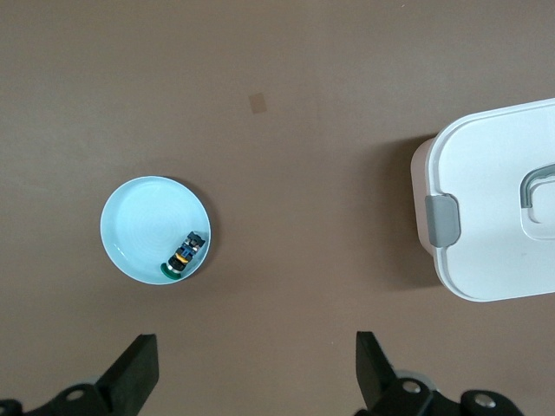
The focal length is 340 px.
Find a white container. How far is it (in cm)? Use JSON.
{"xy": [484, 175], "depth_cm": 39.3}
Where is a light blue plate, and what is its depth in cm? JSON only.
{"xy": [151, 212], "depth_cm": 56.5}
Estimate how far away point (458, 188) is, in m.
0.397
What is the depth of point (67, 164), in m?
0.559
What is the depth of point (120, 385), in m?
0.115
